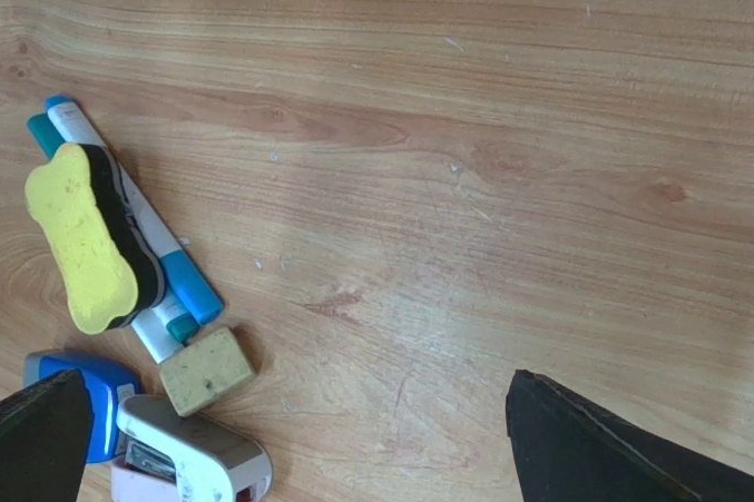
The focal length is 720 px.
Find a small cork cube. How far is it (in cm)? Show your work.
Pixel: (206, 371)
Endpoints: (166, 393), (242, 349)
Size in pixels = √((242 − 166)² + (393 − 349)²) = 88 px
Real size ≈ 3.3 cm
Distance = focal length × real size ÷ size in pixels = 720 × 3.3 ÷ 88 = 27.0 cm
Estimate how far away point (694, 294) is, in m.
0.20
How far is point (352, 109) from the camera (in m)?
0.25
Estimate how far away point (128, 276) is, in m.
0.27
